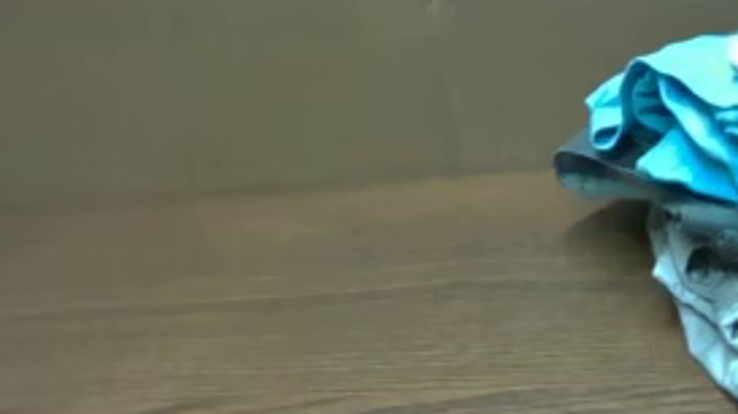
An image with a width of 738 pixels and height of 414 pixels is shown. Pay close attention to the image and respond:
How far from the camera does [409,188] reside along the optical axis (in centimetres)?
64.4

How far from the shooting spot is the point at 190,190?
2.310 ft

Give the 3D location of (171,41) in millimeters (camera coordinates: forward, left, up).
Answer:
(645, 135, 116)

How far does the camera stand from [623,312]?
1.465ft

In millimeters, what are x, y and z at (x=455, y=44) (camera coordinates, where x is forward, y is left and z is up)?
(598, -61, 111)

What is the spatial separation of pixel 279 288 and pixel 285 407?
0.394 feet

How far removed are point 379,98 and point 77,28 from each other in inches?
8.62

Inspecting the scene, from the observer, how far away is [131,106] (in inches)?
26.71

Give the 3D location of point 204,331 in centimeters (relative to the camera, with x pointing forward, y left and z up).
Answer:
(51.7, 9.0, -7.0)

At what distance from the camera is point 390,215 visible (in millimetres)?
611

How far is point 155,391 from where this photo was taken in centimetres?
47.2

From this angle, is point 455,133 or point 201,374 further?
point 455,133

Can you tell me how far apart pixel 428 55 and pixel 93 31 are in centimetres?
23.9

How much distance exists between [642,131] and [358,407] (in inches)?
7.65

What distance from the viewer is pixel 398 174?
2.156 feet

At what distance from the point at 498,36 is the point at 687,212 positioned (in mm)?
247

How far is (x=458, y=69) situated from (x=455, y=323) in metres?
0.209

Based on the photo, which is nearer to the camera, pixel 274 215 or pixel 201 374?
pixel 201 374

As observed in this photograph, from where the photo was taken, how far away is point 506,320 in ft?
1.516

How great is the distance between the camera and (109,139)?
0.696 metres
